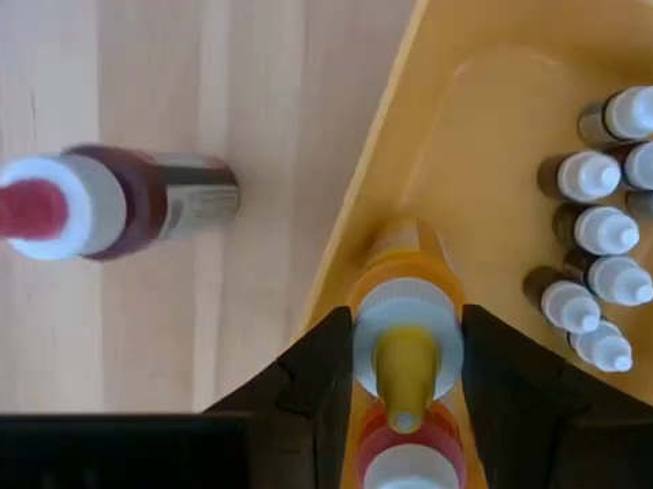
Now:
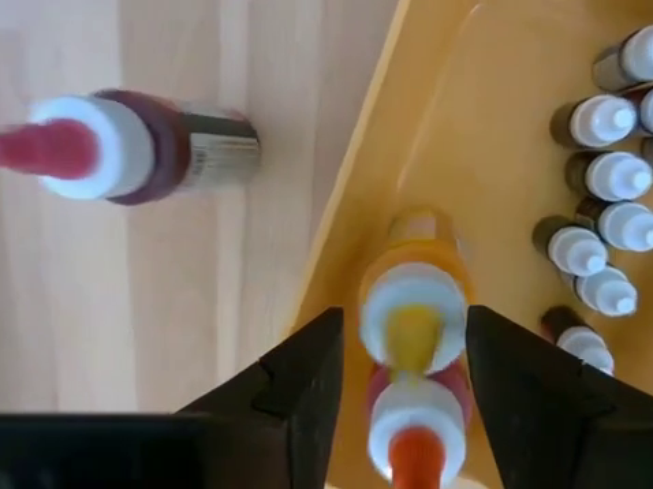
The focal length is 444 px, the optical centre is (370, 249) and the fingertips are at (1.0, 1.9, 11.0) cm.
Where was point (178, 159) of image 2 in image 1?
[152, 212]
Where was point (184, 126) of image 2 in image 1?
[159, 179]
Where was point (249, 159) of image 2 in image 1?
[228, 206]
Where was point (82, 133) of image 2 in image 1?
[50, 192]
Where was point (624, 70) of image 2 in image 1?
[608, 128]
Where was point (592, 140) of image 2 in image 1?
[579, 194]
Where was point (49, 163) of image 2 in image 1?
[14, 226]
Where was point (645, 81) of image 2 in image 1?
[629, 138]
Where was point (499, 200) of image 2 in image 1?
[488, 249]
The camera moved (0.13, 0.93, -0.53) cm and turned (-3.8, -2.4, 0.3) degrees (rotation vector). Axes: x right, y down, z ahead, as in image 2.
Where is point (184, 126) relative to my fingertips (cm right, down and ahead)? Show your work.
In image 1: (159, 179)
Lens distortion: small
Without the rotation = (159, 179) rotated by (3.8, 2.4, -0.3) degrees = (178, 151)
Shift in y = 151 − 126 = 25 px
Pixels from centre = 151 − 249 = -98 px
Depth = (focal length × move down − pixels from centre × move ahead) ÷ shift = (444 × 0.93 − (-98) × (-0.53)) ÷ 25 = (412.92 − 51.94) ÷ 25 = 360.98 ÷ 25 = 14.4 cm
Right of the camera = (x − centre x) × depth ÷ focal length = (184 − 370) × 14.4 ÷ 444 = -6.0 cm
Down from the camera = (y − centre y) × depth ÷ focal length = (126 − 249) × 14.4 ÷ 444 = -4.0 cm
From the fingertips = (right, down, depth) − fingertips = (-6.0, -4.0, 14.4) − (1.0, 1.9, 11.0) = (-7.0, -5.9, 3.4) cm
Is that point where the fingertips would close? no
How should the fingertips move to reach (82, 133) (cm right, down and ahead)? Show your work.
In image 1: (50, 192)
Lens distortion: small
Without the rotation = (50, 192) rotated by (3.8, 2.4, -0.3) degrees = (74, 165)
Shift in y = 165 − 133 = 32 px
Pixels from centre = 165 − 249 = -84 px
Depth = (focal length × move down − pixels from centre × move ahead) ÷ shift = (444 × 0.93 − (-84) × (-0.53)) ÷ 32 = (412.92 − 44.52) ÷ 32 = 368.4 ÷ 32 = 11.5 cm
Right of the camera = (x − centre x) × depth ÷ focal length = (82 − 370) × 11.5 ÷ 444 = -7.5 cm
Down from the camera = (y − centre y) × depth ÷ focal length = (133 − 249) × 11.5 ÷ 444 = -3.0 cm
From the fingertips = (right, down, depth) − fingertips = (-7.5, -3.0, 11.5) − (1.0, 1.9, 11.0) = (-8.5, -4.9, 0.5) cm
Is that point where the fingertips would close? no
